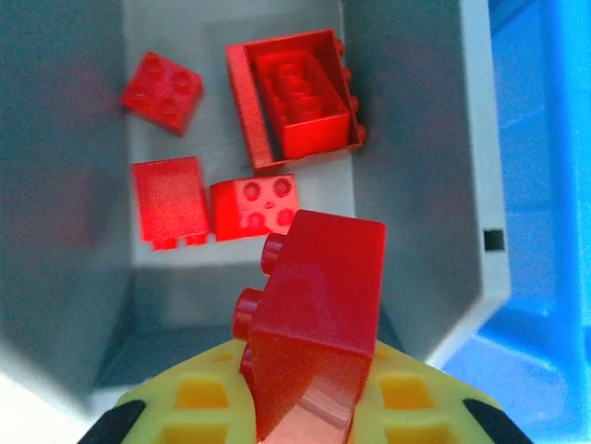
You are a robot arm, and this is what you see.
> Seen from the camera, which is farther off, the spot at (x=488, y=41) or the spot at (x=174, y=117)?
spot at (x=174, y=117)
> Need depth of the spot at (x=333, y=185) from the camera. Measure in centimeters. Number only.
21.7
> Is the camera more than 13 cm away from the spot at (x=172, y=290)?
Yes
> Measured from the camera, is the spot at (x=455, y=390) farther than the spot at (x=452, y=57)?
No
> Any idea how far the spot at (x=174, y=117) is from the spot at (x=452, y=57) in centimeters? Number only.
13.5
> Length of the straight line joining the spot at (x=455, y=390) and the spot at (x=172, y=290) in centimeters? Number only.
16.8
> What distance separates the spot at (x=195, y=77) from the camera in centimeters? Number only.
18.9
